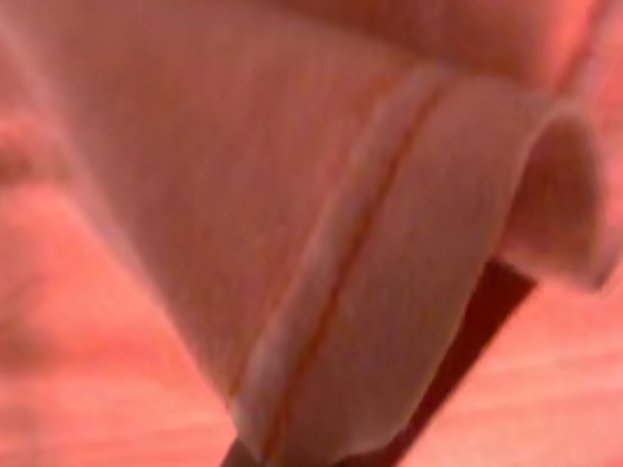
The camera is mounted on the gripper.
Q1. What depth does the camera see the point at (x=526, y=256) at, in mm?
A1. About 137mm

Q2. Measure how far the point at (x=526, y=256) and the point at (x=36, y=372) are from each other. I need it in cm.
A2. About 18.2cm

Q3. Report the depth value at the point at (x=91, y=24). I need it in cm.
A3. About 15.8cm

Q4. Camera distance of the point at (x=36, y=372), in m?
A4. About 0.254m

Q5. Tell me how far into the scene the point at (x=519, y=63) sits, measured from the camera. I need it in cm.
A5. About 12.6cm

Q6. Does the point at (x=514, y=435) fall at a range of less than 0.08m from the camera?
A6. Nope

